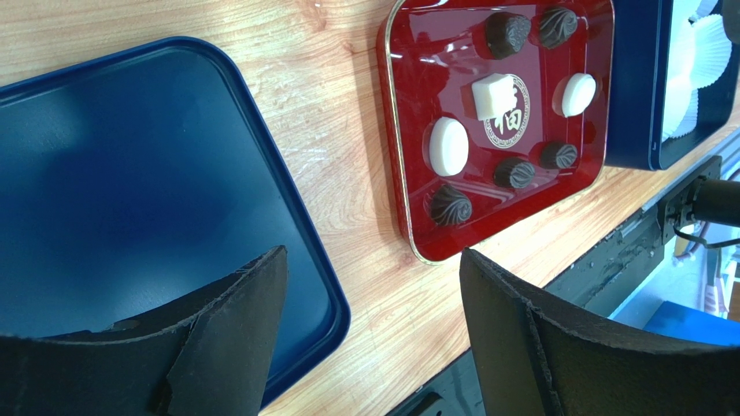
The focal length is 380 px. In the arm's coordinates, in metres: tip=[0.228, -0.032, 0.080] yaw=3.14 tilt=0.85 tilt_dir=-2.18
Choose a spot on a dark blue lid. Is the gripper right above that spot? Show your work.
Dark blue lid: at (130, 174)
Where the gripper would land: (304, 222)
Gap right in the picture ≈ -0.078 m
Gap up in the picture ≈ 0.031 m
Picture right, in the arm's axes = (cos(yaw), sin(yaw)) = (cos(3.14), sin(3.14)) = (-1.000, 0.002)
Picture up, in the arm's axes = (-sin(yaw), cos(yaw)) = (-0.002, -1.000)
Move = gap right × picture right + gap up × picture up = -0.078 × (-1.000, 0.002) + 0.031 × (-0.002, -1.000) = (0.078, -0.031) m
Goal = tip + move = (0.228, -0.032) + (0.078, -0.031) = (0.306, -0.063) m
Length of the move = √(0.078² + (-0.031)²) = 0.084 m
Lined up (within 0.02 m)? 0.084 ≥ 0.02, so no
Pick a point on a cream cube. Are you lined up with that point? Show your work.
Cream cube: at (492, 93)
Where the gripper would land: (304, 222)
Gap right in the picture ≈ 0.135 m
Gap up in the picture ≈ 0.076 m
Picture right, in the arm's axes = (cos(yaw), sin(yaw)) = (cos(3.14), sin(3.14)) = (-1.000, 0.002)
Picture up, in the arm's axes = (-sin(yaw), cos(yaw)) = (-0.002, -1.000)
Move = gap right × picture right + gap up × picture up = 0.135 × (-1.000, 0.002) + 0.076 × (-0.002, -1.000) = (-0.135, -0.076) m
Goal = tip + move = (0.228, -0.032) + (-0.135, -0.076) = (0.093, -0.108) m
Length of the move = √((-0.135)² + (-0.076)²) = 0.155 m
Lined up (within 0.02 m)? 0.155 ≥ 0.02, so no
